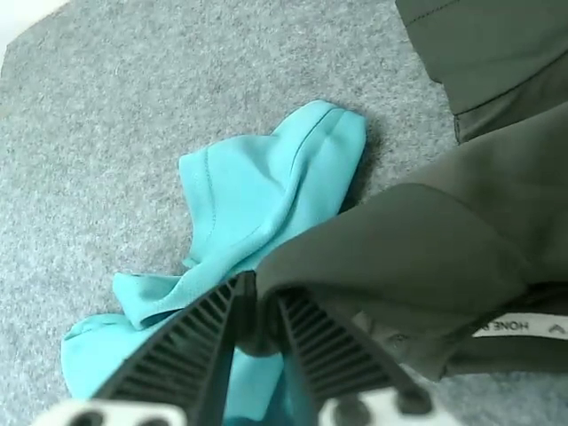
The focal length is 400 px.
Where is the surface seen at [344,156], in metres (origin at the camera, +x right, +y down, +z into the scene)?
(0.039, -0.029, 0.232)

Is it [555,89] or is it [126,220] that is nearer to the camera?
[555,89]

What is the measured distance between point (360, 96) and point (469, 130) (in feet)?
0.22

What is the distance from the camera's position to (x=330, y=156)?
9.08 inches

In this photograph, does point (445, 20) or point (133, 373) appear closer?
point (133, 373)

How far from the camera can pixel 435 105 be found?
24.0 cm

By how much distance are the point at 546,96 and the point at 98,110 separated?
1.089 feet

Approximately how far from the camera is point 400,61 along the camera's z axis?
0.25 m

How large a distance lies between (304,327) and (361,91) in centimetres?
18.9

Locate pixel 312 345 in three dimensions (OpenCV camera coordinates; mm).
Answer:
(9, 32, 94)

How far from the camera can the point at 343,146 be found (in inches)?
9.16

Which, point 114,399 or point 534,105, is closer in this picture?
point 114,399

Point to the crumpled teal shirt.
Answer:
[256,195]

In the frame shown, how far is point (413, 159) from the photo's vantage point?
9.38 inches

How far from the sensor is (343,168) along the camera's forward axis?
0.23 m

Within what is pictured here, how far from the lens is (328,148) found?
232 millimetres

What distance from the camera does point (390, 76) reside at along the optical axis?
25.0 centimetres

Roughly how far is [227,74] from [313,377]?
0.26m
